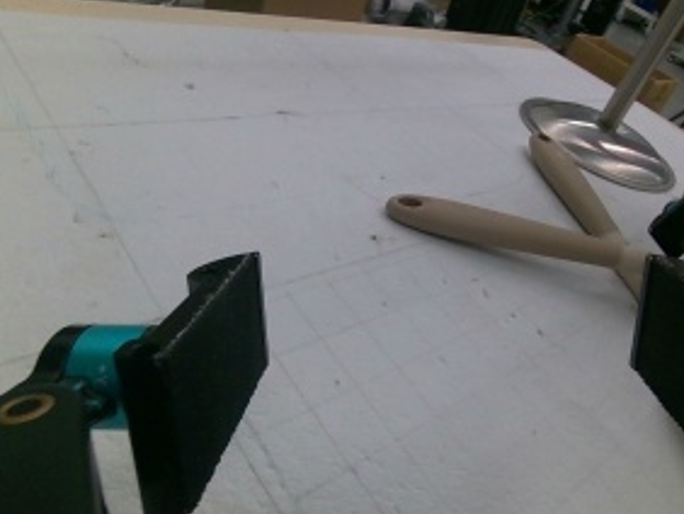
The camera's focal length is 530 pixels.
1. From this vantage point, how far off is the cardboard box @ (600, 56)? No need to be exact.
2.15 m.
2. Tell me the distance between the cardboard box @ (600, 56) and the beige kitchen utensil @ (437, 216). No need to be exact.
2.20 m.
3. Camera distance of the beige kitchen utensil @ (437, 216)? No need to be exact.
0.27 m.
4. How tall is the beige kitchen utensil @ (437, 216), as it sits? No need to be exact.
0.02 m.
